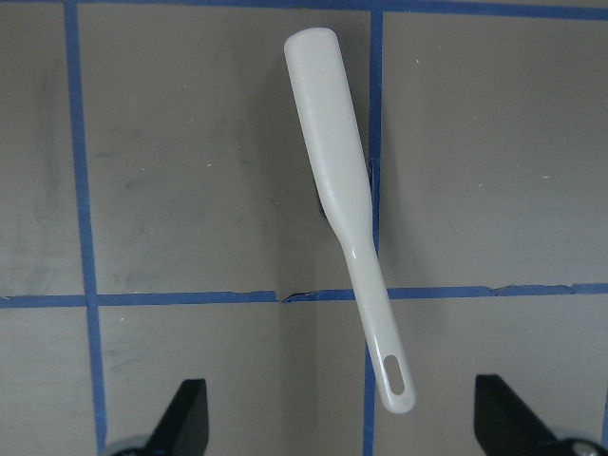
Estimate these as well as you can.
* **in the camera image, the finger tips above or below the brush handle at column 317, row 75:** Below.
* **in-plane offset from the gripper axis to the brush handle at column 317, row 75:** Left: 4 mm; up: 151 mm.
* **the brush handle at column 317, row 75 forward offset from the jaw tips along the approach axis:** 160 mm.
